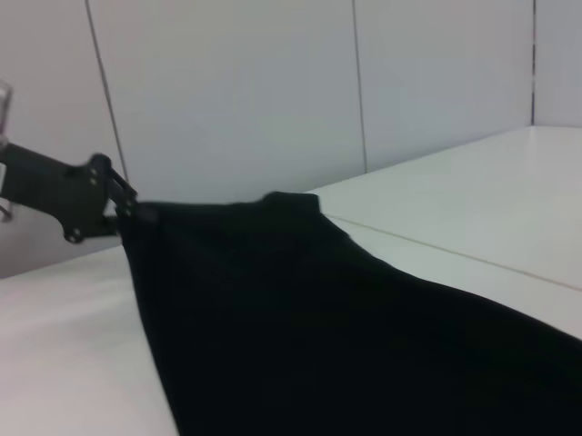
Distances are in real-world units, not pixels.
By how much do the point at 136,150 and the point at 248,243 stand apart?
0.256m

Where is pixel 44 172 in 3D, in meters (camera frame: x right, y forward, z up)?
(-0.222, 0.490, 0.042)

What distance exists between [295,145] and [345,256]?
34.3 cm

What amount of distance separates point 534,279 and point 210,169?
0.473 metres

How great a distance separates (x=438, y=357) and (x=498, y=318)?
0.061 metres

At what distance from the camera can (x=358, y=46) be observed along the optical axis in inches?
33.35

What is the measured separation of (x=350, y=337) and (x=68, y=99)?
0.483 m

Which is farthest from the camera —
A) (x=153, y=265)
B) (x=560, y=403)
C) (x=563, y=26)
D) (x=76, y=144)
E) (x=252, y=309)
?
(x=563, y=26)

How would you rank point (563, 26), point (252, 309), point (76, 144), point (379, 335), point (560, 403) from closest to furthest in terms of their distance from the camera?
point (560, 403) < point (379, 335) < point (252, 309) < point (76, 144) < point (563, 26)

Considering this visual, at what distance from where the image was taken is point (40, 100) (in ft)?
2.183

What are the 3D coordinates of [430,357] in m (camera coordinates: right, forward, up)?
(0.088, 0.365, -0.091)

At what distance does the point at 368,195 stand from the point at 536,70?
0.483 m

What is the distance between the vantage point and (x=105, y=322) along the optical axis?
1.597 ft

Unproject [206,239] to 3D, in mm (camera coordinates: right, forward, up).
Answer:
(-94, 575, -20)

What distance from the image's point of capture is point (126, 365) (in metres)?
0.410

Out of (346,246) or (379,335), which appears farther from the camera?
(346,246)

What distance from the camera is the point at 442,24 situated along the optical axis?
0.908 m

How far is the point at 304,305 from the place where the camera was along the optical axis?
450mm

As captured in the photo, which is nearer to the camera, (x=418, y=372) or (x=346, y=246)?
(x=418, y=372)

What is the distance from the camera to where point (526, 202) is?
0.655 m

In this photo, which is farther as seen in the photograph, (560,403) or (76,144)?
(76,144)

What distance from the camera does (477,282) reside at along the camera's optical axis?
466mm

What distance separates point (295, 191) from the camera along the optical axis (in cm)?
85.7
